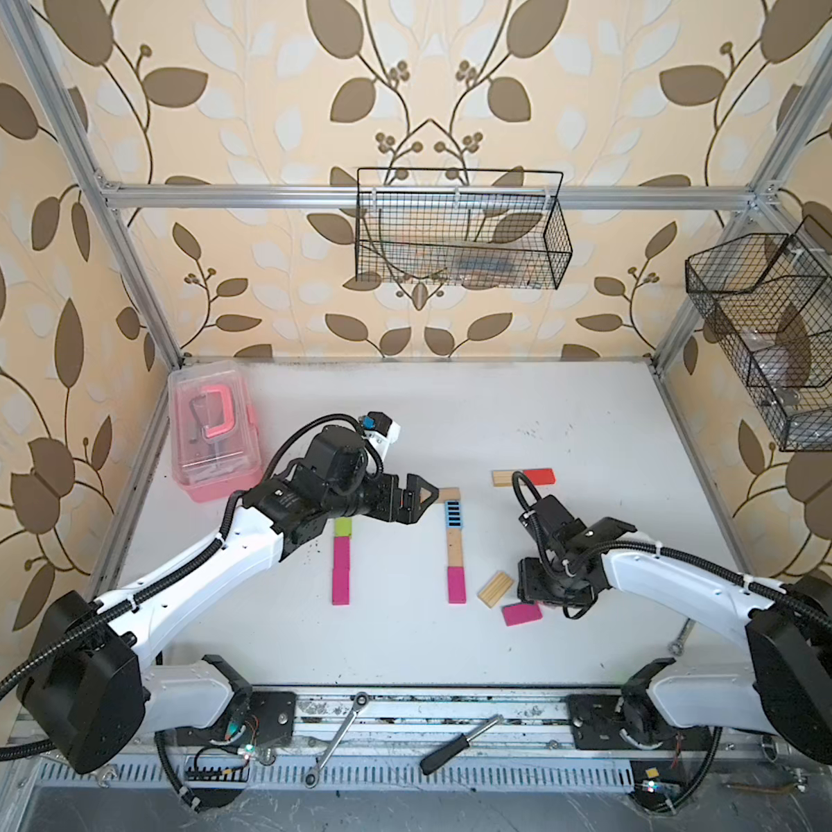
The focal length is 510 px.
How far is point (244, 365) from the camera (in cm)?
123.5
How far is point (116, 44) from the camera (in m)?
0.776
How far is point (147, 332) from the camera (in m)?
1.162
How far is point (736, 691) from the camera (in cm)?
51.0
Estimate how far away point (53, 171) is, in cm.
87.7
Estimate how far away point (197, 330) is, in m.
1.212
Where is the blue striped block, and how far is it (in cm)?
(455, 513), 95.6 cm
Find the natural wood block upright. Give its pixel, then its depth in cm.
(454, 536), 93.5 cm
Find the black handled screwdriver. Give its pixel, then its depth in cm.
(446, 751), 72.1 cm
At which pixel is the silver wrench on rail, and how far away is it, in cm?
(310, 778), 70.2 cm
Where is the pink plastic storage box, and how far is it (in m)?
(215, 446), 0.969 m
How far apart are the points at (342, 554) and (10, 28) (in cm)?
94.4
